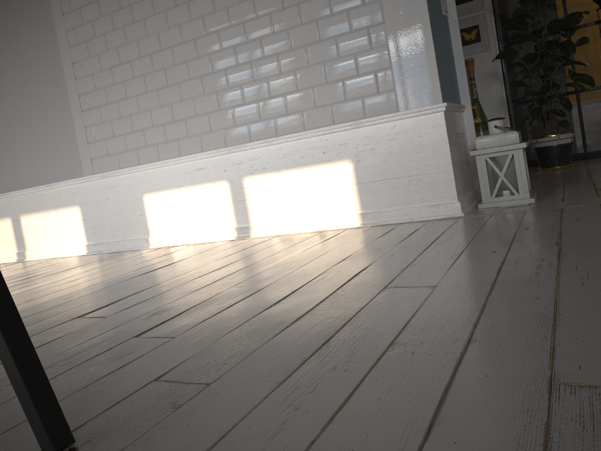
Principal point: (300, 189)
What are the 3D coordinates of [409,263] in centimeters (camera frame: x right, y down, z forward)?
(38, 26, 183)

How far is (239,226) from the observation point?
337 centimetres

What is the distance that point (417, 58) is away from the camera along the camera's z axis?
2.70 m

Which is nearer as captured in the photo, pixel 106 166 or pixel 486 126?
pixel 106 166

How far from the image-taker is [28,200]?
4321 millimetres

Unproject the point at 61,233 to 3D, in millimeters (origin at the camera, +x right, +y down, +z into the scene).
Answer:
(-1920, 349, 4180)

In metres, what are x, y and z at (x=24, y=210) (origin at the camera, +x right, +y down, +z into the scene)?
(-2.32, 0.17, 4.36)

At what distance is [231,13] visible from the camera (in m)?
3.18

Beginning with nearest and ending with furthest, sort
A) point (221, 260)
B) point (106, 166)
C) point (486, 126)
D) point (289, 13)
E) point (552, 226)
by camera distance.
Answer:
point (552, 226) < point (221, 260) < point (289, 13) < point (106, 166) < point (486, 126)

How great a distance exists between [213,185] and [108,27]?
1372mm

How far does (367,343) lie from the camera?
114cm

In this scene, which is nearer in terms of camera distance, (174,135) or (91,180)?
(174,135)

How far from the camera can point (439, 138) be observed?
2.73m

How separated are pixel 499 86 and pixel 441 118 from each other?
2.65m

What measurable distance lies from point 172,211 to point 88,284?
1.10m

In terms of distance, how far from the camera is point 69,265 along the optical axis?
351cm

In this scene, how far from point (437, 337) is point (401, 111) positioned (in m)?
1.84

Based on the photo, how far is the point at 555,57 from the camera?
168 inches

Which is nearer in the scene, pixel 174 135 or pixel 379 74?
pixel 379 74

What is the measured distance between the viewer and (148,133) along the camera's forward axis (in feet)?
11.8

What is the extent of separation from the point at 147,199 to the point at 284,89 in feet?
4.47

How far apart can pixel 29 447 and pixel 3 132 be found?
4.11 metres

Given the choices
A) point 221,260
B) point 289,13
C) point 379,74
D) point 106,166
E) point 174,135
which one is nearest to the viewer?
point 221,260
